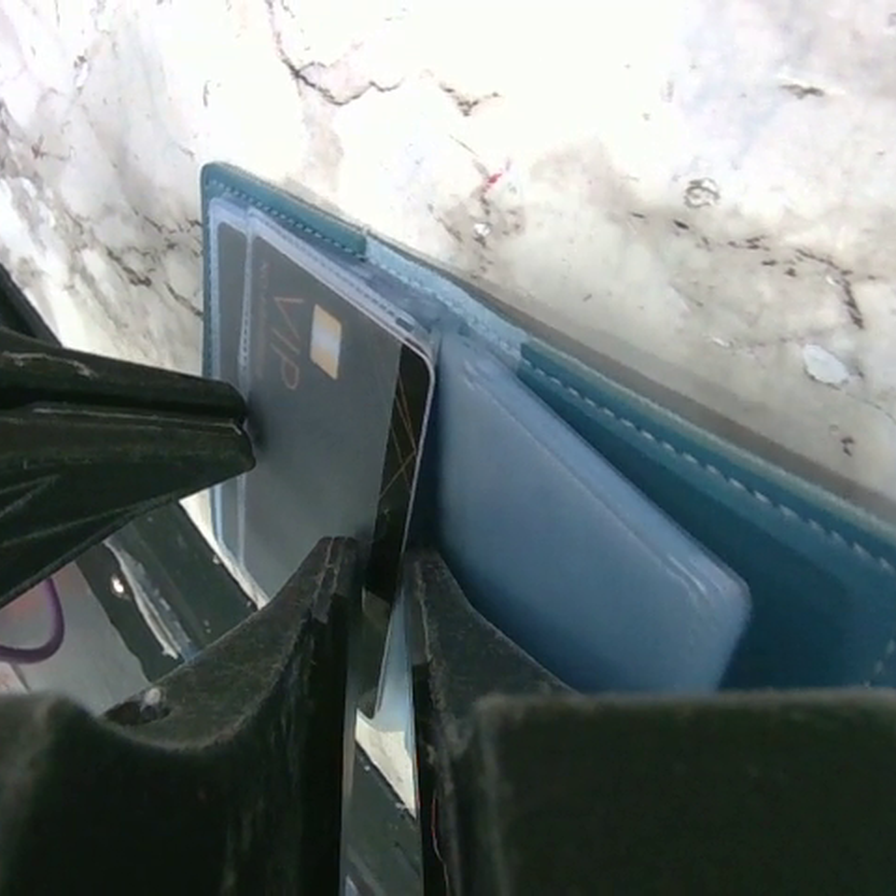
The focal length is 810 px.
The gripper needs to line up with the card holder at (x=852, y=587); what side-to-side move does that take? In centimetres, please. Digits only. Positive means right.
5.1

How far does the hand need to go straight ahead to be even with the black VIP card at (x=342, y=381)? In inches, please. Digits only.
0.8

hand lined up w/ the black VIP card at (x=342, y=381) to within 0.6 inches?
no

